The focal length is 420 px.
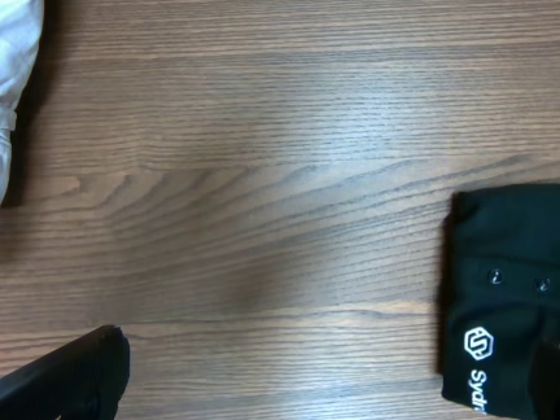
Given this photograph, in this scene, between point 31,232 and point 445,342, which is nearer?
point 445,342

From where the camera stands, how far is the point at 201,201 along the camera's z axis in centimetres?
35.2

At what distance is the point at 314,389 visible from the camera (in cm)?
36.3

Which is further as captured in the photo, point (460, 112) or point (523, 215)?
point (460, 112)

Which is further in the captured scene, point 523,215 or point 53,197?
point 53,197

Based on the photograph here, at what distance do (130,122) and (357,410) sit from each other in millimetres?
307

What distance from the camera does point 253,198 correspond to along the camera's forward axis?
1.149 feet

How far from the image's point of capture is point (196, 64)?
34.2 centimetres

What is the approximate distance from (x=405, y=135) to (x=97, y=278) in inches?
10.89

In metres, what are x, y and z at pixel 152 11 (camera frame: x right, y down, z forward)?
(-0.099, -0.156, 0.340)

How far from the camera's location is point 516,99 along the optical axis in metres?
0.336

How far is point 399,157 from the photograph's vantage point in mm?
343

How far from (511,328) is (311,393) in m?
0.174

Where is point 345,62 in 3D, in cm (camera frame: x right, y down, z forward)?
(5.4, -12.0, 33.8)

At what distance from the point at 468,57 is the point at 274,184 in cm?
19.5

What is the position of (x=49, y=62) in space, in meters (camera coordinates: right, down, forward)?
(-0.176, -0.114, 0.345)

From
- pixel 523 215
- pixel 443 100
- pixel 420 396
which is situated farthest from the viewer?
pixel 420 396

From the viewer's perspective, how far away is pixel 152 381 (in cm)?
36.6

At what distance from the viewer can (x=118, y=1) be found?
1.115 feet

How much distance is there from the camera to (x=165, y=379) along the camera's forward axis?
0.366 m

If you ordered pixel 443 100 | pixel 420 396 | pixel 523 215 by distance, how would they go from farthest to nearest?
pixel 420 396 → pixel 443 100 → pixel 523 215

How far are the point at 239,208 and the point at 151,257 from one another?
0.081 m

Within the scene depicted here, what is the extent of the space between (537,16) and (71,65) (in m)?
0.383
